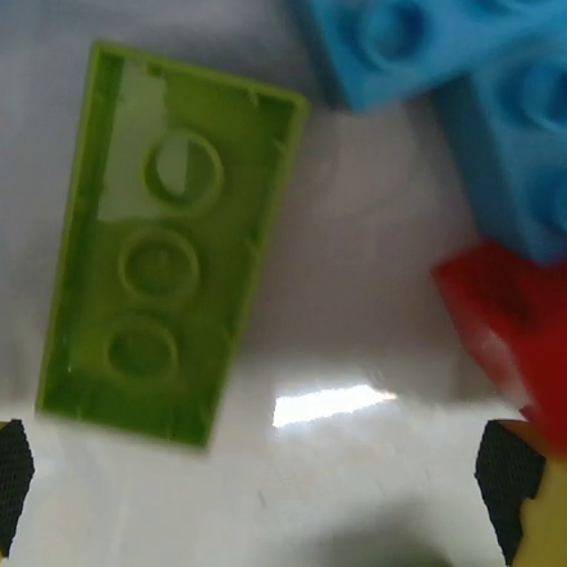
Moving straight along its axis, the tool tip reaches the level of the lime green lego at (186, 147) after 0.4 inches.
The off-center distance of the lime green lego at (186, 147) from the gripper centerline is 0.4 inches left.
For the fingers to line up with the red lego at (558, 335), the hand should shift 1.6 inches right.
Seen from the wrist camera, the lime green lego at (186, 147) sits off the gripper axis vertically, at 2.1 inches up.
